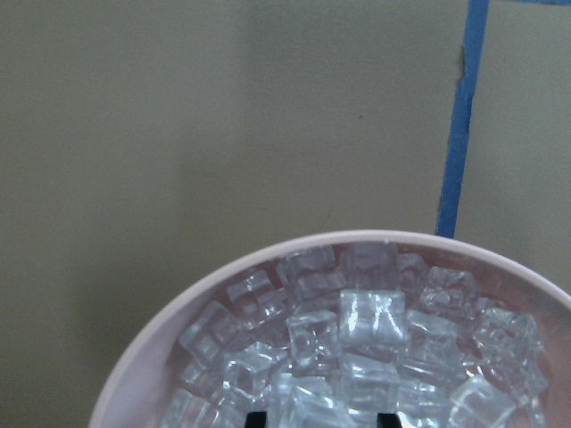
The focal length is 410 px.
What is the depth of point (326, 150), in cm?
22.1
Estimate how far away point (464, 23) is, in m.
0.209
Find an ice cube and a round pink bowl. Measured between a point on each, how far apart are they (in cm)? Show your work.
Ice cube: pixel (316, 348), depth ≈ 17.4 cm
Round pink bowl: pixel (137, 388), depth ≈ 16.4 cm
Difference across the image ≈ 7.3 cm
Depth difference = 17.4 - 16.4 = 1.0 cm
Straight-line distance = sqrt(difference across the image^2 + depth difference^2) = sqrt(7.3^2 + 1.0^2) = 7.4 cm
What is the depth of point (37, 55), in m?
0.217
